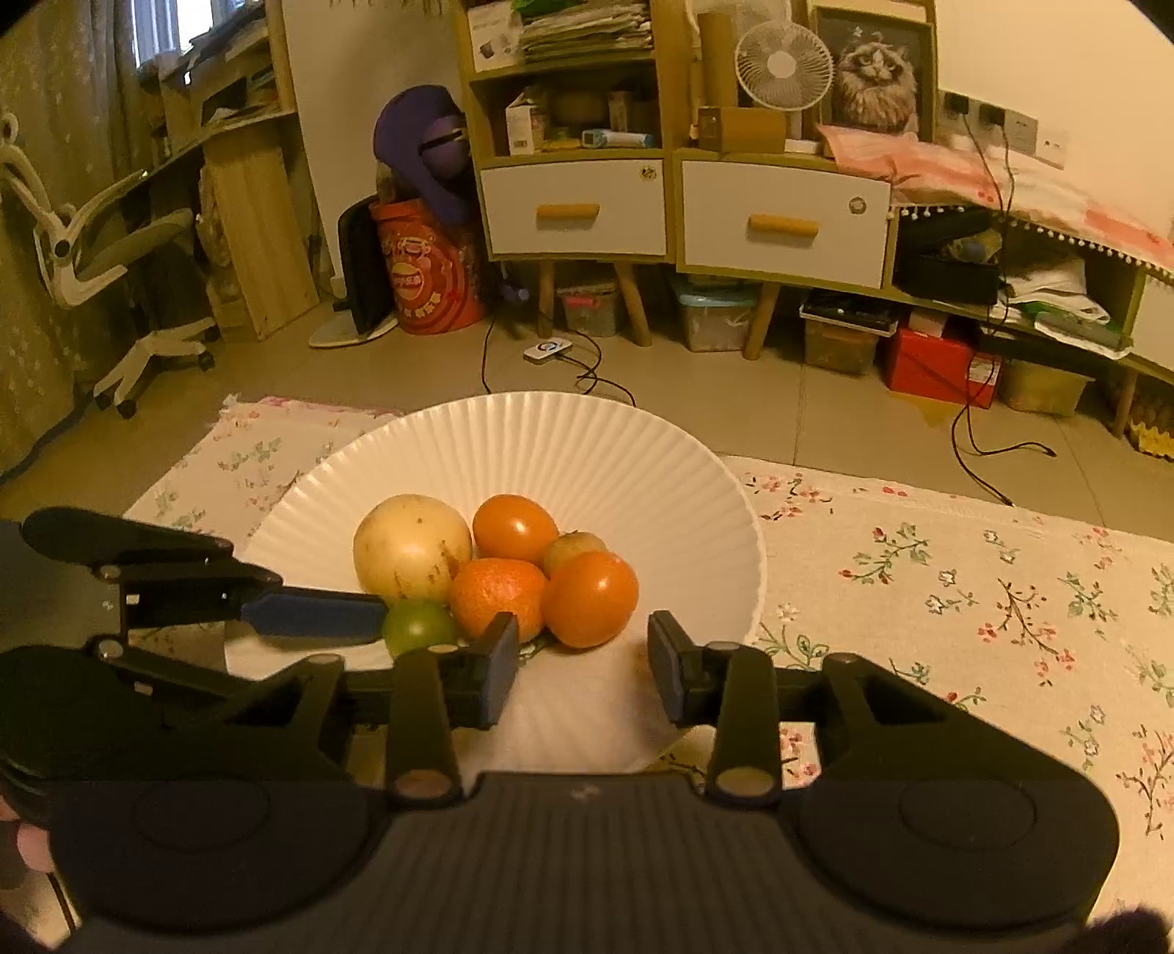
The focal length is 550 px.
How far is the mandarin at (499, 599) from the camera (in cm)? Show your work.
Actual span ≈ 3.4 cm
Edge pixels: (449, 597), (542, 601)
Apparent span = √((542 − 449)² + (601 − 597)²) = 93 px
Depth = focal length × actual span ÷ apparent span = 550 × 3.4 ÷ 93 = 20.1 cm
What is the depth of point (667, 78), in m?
0.71
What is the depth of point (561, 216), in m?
0.93
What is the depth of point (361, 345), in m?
1.27
